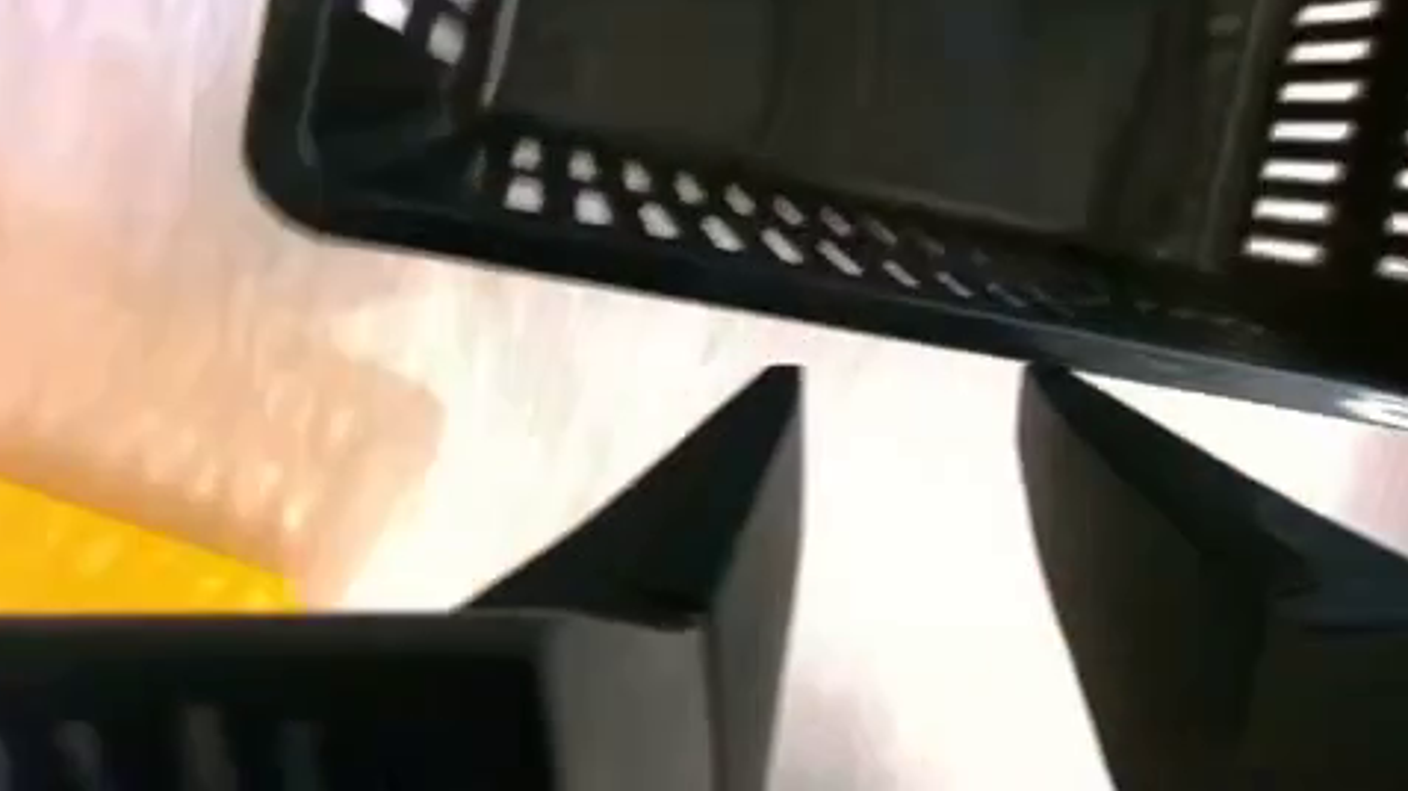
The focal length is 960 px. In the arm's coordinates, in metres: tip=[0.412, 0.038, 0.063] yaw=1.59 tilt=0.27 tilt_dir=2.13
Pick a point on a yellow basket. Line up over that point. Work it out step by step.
Yellow basket: at (13, 553)
Where the gripper would land: (814, 281)
Offset right in the image ≈ -0.123 m
Offset up in the image ≈ -0.031 m
Image right, in the arm's axes = (cos(yaw), sin(yaw)) = (cos(1.59), sin(1.59)) = (-0.019, 1.000)
Image up, in the arm's axes = (-sin(yaw), cos(yaw)) = (-1.000, -0.019)
Move = offset right × image right + offset up × image up = -0.123 × (-0.019, 1.000) + (-0.031) × (-1.000, -0.019) = (0.033, -0.122) m
New position = tip + move = (0.412, 0.038) + (0.033, -0.122) = (0.445, -0.084) m
Length of the move = √(0.033² + (-0.122)²) = 0.126 m
Already lined up (within 0.02 m)? 0.126 ≥ 0.02, so no
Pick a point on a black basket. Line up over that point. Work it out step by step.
Black basket: at (1031, 42)
Where the gripper would land: (814, 281)
Offset right in the image ≈ 0.040 m
Offset up in the image ≈ 0.042 m
Image right, in the arm's axes = (cos(yaw), sin(yaw)) = (cos(1.59), sin(1.59)) = (-0.019, 1.000)
Image up, in the arm's axes = (-sin(yaw), cos(yaw)) = (-1.000, -0.019)
Move = offset right × image right + offset up × image up = 0.040 × (-0.019, 1.000) + 0.042 × (-1.000, -0.019) = (-0.043, 0.039) m
New position = tip + move = (0.412, 0.038) + (-0.043, 0.039) = (0.369, 0.077) m
Length of the move = √((-0.043)² + 0.039²) = 0.058 m
Already lined up (within 0.02 m)? 0.058 ≥ 0.02, so no
